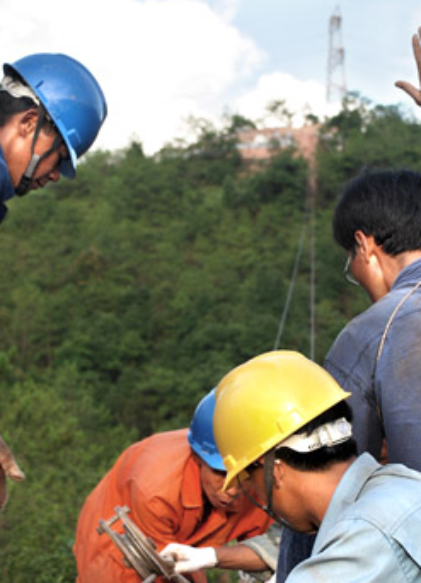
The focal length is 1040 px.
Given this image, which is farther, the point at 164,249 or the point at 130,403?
the point at 164,249

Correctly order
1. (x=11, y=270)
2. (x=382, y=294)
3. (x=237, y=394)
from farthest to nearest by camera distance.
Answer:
(x=11, y=270), (x=382, y=294), (x=237, y=394)

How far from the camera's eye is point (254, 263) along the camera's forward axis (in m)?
24.7

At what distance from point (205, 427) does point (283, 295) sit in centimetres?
1885

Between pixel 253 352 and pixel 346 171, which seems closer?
pixel 253 352

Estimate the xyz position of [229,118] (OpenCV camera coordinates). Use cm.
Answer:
(62, -555, 3420)

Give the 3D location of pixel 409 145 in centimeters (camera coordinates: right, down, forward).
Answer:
(540, -393, 2838)

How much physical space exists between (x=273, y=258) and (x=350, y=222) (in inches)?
860

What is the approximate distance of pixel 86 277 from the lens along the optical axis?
23.8m

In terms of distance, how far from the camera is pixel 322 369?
2431 mm

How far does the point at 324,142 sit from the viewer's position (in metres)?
31.1

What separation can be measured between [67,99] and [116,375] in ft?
59.7

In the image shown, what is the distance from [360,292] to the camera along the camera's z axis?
2373cm

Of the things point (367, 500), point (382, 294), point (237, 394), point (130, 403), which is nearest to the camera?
point (367, 500)

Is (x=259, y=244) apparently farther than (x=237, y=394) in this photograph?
Yes

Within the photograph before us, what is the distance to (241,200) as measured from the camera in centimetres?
2846

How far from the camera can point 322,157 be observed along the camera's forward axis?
29.3m

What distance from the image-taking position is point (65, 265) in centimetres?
2405

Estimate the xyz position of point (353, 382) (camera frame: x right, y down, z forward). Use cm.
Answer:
(36, 23, 261)

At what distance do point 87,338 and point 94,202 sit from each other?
27.3 feet

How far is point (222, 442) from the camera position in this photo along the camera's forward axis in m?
2.30

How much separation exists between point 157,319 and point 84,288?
77.4 inches

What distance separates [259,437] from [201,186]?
94.3 feet
